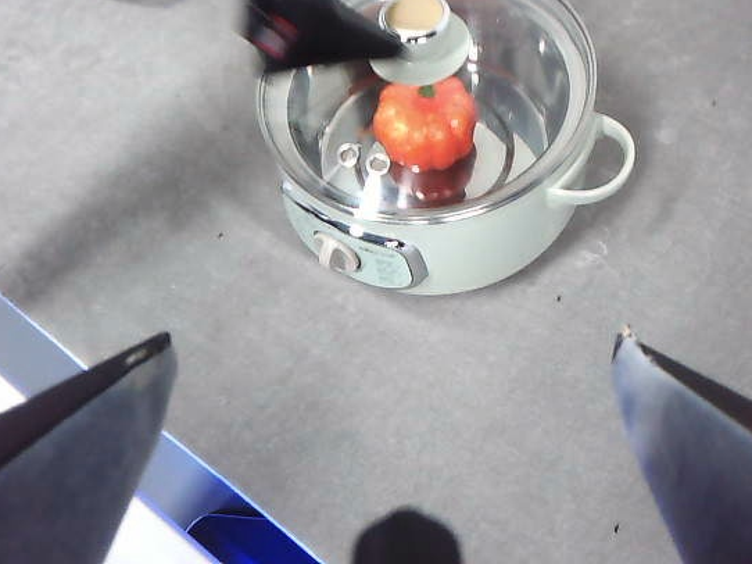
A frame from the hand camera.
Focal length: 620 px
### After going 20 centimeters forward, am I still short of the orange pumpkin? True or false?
True.

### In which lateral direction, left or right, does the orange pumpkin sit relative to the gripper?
right

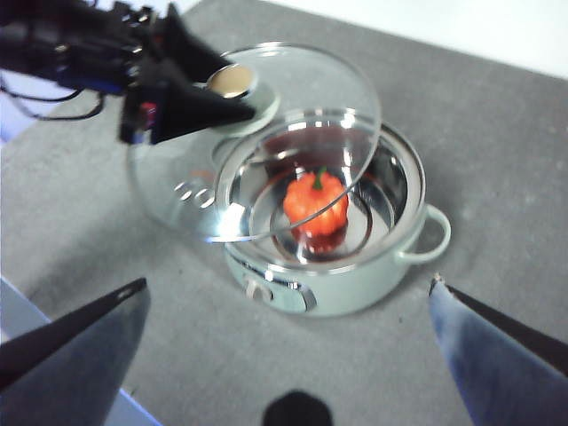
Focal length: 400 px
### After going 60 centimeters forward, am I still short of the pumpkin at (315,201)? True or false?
False.

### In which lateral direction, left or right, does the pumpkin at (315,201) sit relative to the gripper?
right

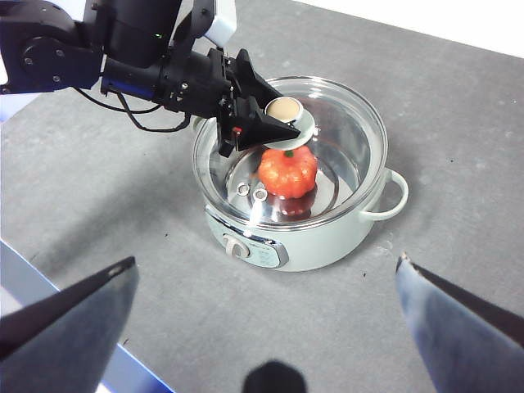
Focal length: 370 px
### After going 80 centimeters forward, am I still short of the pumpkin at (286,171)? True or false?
False.

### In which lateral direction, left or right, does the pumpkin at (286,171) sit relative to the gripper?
right

